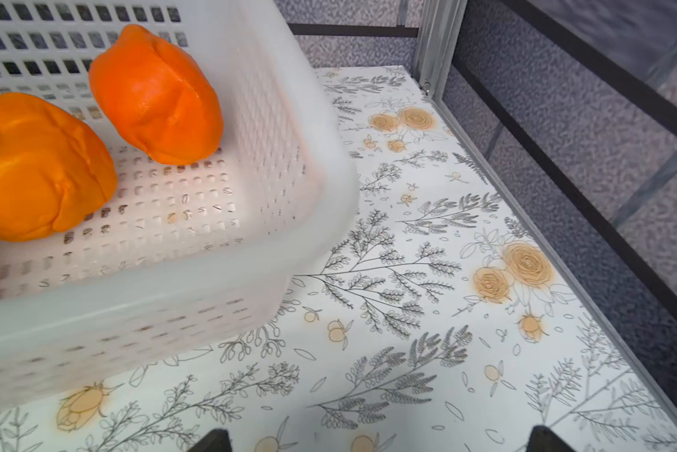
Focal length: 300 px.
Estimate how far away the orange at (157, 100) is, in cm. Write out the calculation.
Real span ≈ 6.6 cm
Edges: (122, 136), (195, 63)
Apparent span = sqrt((195 - 122)^2 + (136 - 63)^2) = 103 px
Depth = focal length * real span / apparent span = 300 * 6.6 / 103 = 19.2 cm
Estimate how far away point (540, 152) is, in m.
0.315
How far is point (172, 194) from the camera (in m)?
0.224
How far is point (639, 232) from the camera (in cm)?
24.4
